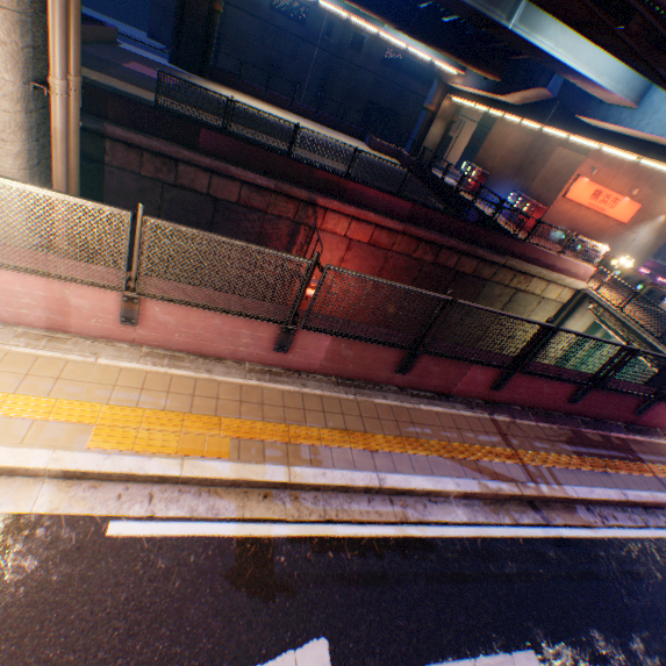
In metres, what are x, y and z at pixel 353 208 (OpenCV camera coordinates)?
(0.89, -5.33, 15.74)

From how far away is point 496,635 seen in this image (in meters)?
4.71

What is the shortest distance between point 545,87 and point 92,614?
27.9 meters

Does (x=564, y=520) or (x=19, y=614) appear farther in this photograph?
(x=564, y=520)

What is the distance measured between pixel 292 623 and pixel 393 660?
3.82 ft

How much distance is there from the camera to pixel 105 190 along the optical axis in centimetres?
1383

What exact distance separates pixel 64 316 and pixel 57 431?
1759mm

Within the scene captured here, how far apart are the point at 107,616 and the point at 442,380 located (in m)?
6.13

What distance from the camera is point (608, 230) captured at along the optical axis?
29.0 meters

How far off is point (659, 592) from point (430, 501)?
4113mm

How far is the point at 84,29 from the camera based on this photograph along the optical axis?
861 inches

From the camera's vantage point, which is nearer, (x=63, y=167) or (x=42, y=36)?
(x=42, y=36)

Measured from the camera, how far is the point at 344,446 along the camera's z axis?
5.80 m

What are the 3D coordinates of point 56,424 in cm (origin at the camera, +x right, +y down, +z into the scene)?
(-328, 108, 441)

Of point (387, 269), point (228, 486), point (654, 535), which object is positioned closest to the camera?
point (228, 486)

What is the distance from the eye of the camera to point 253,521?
15.2 feet

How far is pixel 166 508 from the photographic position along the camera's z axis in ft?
14.3

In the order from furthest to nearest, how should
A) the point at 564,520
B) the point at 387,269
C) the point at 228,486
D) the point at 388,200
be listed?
the point at 387,269 > the point at 388,200 > the point at 564,520 > the point at 228,486

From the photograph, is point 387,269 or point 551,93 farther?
point 551,93

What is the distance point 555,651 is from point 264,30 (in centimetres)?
4818

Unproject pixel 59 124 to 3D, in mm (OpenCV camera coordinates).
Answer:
(-4067, -3100, 5387)

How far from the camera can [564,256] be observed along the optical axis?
1976 cm

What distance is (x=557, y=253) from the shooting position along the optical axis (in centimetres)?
1958
